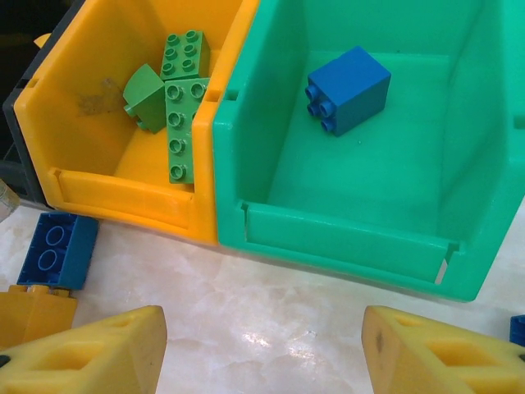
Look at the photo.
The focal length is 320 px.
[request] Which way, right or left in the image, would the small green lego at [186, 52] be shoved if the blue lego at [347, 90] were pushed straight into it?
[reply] Left
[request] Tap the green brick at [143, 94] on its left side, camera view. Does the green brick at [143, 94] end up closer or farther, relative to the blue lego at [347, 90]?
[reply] Closer
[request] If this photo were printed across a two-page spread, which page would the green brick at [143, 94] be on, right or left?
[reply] Left
